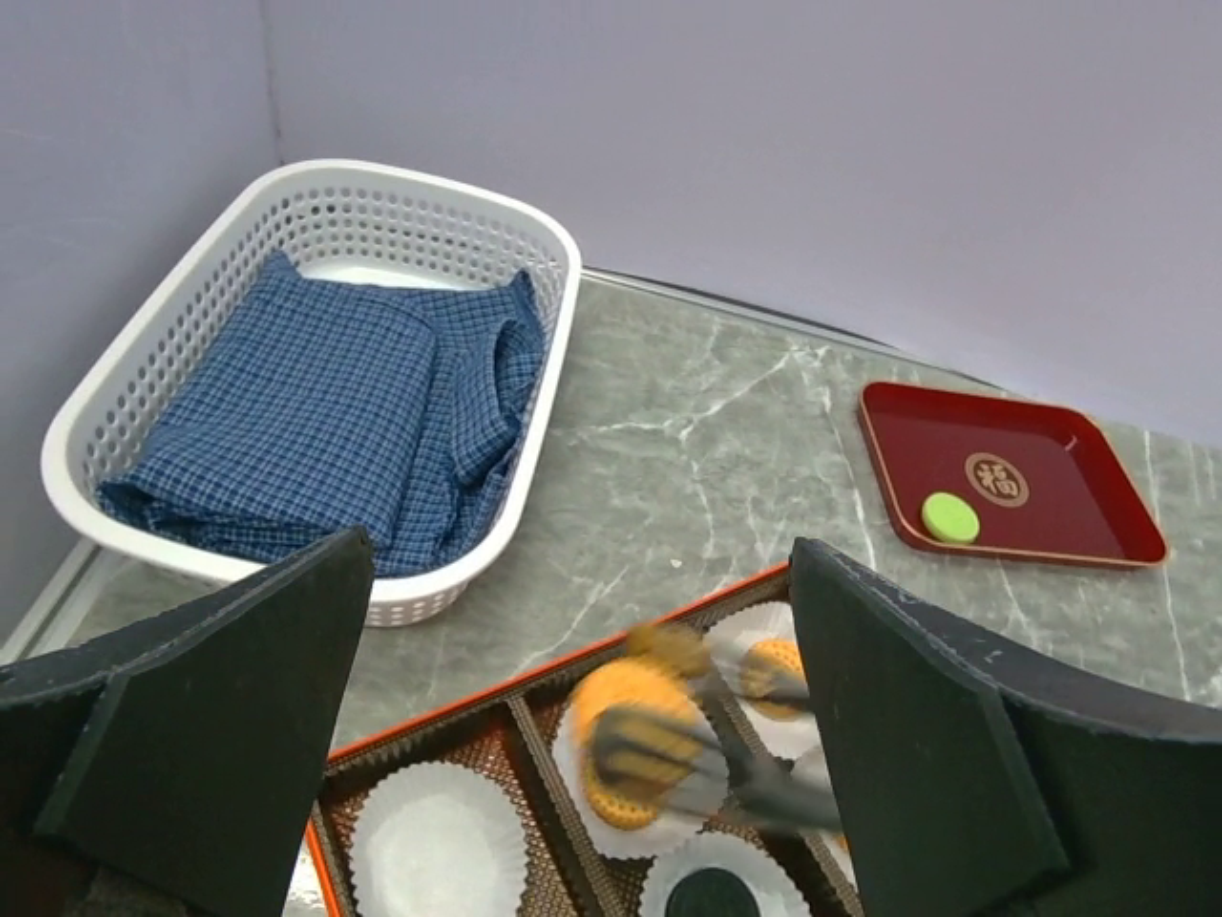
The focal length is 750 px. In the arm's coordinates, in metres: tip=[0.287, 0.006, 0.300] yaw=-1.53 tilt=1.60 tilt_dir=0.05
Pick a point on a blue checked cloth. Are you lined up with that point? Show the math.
Blue checked cloth: at (340, 405)
Going straight down, the gripper lands at: (468, 870)
Gap right in the picture ≈ -0.116 m
Gap up in the picture ≈ 0.245 m
Picture right, in the arm's axes = (cos(yaw), sin(yaw)) = (cos(-1.53), sin(-1.53)) = (0.041, -0.999)
Picture up, in the arm's axes = (-sin(yaw), cos(yaw)) = (0.999, 0.041)
Move = gap right * picture right + gap up * picture up = -0.116 * (0.041, -0.999) + 0.245 * (0.999, 0.041) = (0.240, 0.126) m
Target = tip + move = (0.287, 0.006) + (0.240, 0.126) = (0.527, 0.132) m
Distance to move = sqrt(0.240^2 + 0.126^2) = 0.271 m
Lined up (within 0.02 m)? 0.271 >= 0.02, so no
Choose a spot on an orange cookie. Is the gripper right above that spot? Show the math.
Orange cookie: at (766, 658)
Going straight down, the gripper lands at: (468, 870)
Gap right in the picture ≈ 0.164 m
Gap up in the picture ≈ 0.127 m
Picture right, in the arm's axes = (cos(yaw), sin(yaw)) = (cos(-1.53), sin(-1.53)) = (0.041, -0.999)
Picture up, in the arm's axes = (-sin(yaw), cos(yaw)) = (0.999, 0.041)
Move = gap right * picture right + gap up * picture up = 0.164 * (0.041, -0.999) + 0.127 * (0.999, 0.041) = (0.134, -0.159) m
Target = tip + move = (0.287, 0.006) + (0.134, -0.159) = (0.421, -0.153) m
Distance to move = sqrt(0.134^2 + (-0.159)^2) = 0.208 m
Lined up (within 0.02 m)? 0.208 >= 0.02, so no
